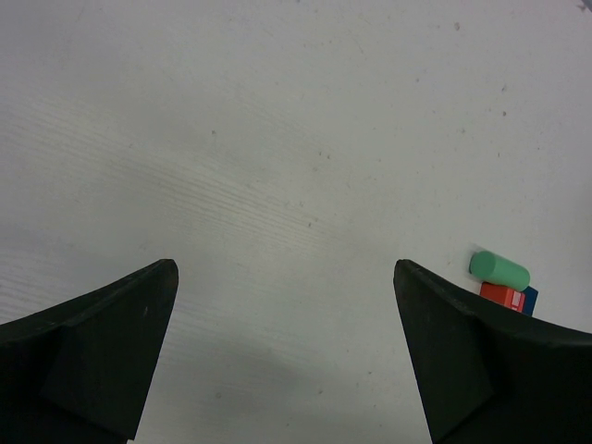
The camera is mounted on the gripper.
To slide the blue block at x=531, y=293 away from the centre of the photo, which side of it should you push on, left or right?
left
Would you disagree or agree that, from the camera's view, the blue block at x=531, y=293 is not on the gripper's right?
disagree
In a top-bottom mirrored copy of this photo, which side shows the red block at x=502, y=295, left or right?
right
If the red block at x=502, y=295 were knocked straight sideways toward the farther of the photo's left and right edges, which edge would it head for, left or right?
left
